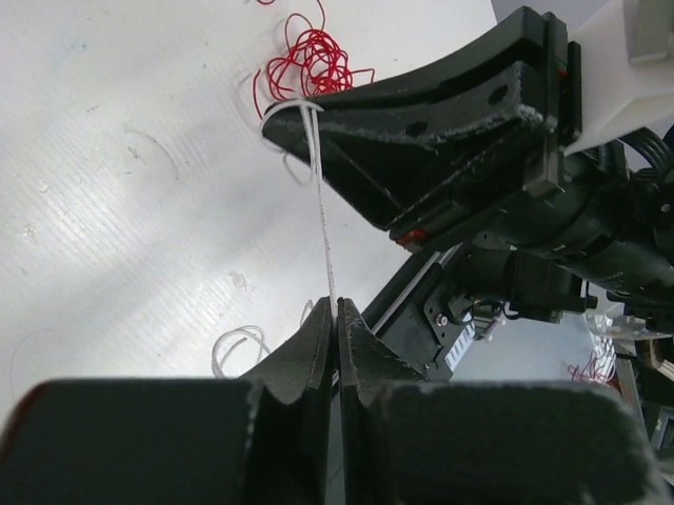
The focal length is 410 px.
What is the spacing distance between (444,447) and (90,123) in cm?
29.9

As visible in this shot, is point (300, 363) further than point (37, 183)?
No

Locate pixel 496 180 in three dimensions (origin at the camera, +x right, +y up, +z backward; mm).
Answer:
(61, 31, -160)

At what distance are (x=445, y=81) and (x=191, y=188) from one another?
20.3 centimetres

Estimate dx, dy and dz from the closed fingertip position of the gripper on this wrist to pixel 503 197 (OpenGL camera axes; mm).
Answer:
(65, 41, -9)

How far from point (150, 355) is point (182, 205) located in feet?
0.357

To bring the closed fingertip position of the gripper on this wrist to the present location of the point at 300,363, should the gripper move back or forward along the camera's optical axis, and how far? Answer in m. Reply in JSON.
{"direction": "back", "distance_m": 0.063}

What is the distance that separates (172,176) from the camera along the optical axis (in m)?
0.293

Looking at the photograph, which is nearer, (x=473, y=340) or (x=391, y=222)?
(x=391, y=222)

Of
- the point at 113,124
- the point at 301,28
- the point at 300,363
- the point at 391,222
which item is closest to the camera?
the point at 300,363

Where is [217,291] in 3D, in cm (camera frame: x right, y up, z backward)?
(-9.4, -2.5, -32.0)

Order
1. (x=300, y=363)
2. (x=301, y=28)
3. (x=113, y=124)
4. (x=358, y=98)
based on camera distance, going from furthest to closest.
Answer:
(x=301, y=28) > (x=113, y=124) > (x=358, y=98) > (x=300, y=363)

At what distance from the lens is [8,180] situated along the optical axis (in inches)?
9.23

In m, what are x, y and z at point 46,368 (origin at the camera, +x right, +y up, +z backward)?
(-0.180, -0.067, -0.251)

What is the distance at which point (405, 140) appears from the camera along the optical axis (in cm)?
16.0

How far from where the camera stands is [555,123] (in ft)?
0.448

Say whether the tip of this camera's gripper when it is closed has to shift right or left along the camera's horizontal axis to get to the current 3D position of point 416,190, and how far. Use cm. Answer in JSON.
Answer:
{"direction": "right", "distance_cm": 3.6}

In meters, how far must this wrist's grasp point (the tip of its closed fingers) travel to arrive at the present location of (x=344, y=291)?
0.254

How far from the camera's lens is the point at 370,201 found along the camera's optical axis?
208 mm

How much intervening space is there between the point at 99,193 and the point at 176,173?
0.052 meters

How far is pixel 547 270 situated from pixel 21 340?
0.435 m

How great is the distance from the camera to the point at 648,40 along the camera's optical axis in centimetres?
12.3

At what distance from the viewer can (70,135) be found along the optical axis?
0.826 feet

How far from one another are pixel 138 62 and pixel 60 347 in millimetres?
192

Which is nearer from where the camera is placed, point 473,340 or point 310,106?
point 310,106

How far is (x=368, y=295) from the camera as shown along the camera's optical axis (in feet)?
1.389

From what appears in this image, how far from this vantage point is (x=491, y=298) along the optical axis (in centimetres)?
48.9
